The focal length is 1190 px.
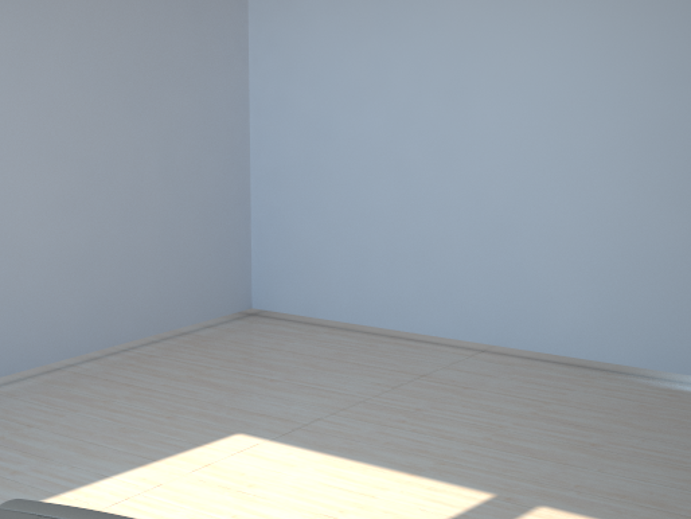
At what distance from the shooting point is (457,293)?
21.8 ft

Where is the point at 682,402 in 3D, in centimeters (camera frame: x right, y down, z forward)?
(154, 66, 566)

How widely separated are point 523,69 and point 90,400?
2757mm

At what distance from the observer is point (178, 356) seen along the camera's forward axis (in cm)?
641

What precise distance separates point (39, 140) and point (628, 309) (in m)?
3.06

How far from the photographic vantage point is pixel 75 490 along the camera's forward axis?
14.5 feet

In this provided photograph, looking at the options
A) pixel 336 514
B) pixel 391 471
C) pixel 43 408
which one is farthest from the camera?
pixel 43 408

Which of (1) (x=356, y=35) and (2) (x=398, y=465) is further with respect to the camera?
(1) (x=356, y=35)

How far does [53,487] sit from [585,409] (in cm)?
245

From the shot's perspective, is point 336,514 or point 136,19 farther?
point 136,19

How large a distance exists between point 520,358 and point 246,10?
2.63 m

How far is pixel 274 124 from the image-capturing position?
7.17m

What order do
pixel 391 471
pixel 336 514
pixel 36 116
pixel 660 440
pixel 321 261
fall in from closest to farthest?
pixel 336 514
pixel 391 471
pixel 660 440
pixel 36 116
pixel 321 261

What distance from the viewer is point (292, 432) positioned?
5.15 m

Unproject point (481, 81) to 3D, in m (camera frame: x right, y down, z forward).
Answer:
(0.71, -0.94, 6.36)

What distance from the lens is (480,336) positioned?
21.6ft

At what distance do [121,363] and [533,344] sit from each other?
85.7 inches

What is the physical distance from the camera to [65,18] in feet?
19.5

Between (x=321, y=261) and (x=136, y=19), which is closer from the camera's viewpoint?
(x=136, y=19)

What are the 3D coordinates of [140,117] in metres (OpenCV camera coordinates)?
(-1.13, -0.78, 6.47)

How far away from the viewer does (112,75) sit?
6260 mm

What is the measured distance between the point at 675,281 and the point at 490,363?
1.02m

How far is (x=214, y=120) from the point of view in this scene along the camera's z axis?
6991 mm
